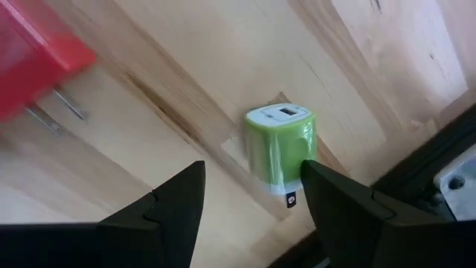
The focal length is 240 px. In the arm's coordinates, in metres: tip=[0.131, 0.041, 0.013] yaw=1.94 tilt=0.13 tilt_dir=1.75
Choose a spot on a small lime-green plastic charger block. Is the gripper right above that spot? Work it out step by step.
Small lime-green plastic charger block: pixel (281, 152)
Spot straight below the gripper: (257, 165)
Offset right in the image ~ 0.009 m
Offset up in the image ~ 0.010 m
Image right, in the arm's axes = (cos(yaw), sin(yaw)) = (cos(1.94), sin(1.94)) = (-0.361, 0.933)
Image up, in the arm's axes = (-sin(yaw), cos(yaw)) = (-0.933, -0.361)
Move = offset right * image right + offset up * image up = 0.009 * (-0.361, 0.933) + 0.010 * (-0.933, -0.361) = (-0.013, 0.005) m
Goal = tip + move = (0.131, 0.041) + (-0.013, 0.005) = (0.118, 0.046) m
Distance to move = sqrt((-0.013)**2 + 0.005**2) = 0.014 m
Lined up (within 0.02 m)? 0.014 < 0.02, so yes
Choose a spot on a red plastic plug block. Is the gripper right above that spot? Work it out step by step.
Red plastic plug block: pixel (37, 67)
Spot straight below the gripper: (257, 165)
Offset right in the image ~ -0.077 m
Offset up in the image ~ 0.048 m
Image right, in the arm's axes = (cos(yaw), sin(yaw)) = (cos(1.94), sin(1.94)) = (-0.361, 0.933)
Image up, in the arm's axes = (-sin(yaw), cos(yaw)) = (-0.933, -0.361)
Move = offset right * image right + offset up * image up = -0.077 * (-0.361, 0.933) + 0.048 * (-0.933, -0.361) = (-0.017, -0.089) m
Goal = tip + move = (0.131, 0.041) + (-0.017, -0.089) = (0.114, -0.048) m
Distance to move = sqrt((-0.017)**2 + (-0.089)**2) = 0.091 m
Lined up (within 0.02 m)? 0.091 >= 0.02, so no
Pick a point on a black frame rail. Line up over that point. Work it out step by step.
Black frame rail: pixel (436, 161)
Spot straight below the gripper: (257, 165)
Offset right in the image ~ 0.114 m
Offset up in the image ~ -0.012 m
Image right, in the arm's axes = (cos(yaw), sin(yaw)) = (cos(1.94), sin(1.94)) = (-0.361, 0.933)
Image up, in the arm's axes = (-sin(yaw), cos(yaw)) = (-0.933, -0.361)
Move = offset right * image right + offset up * image up = 0.114 * (-0.361, 0.933) + (-0.012) * (-0.933, -0.361) = (-0.030, 0.111) m
Goal = tip + move = (0.131, 0.041) + (-0.030, 0.111) = (0.101, 0.152) m
Distance to move = sqrt((-0.030)**2 + 0.111**2) = 0.115 m
Already lined up (within 0.02 m)? 0.115 >= 0.02, so no
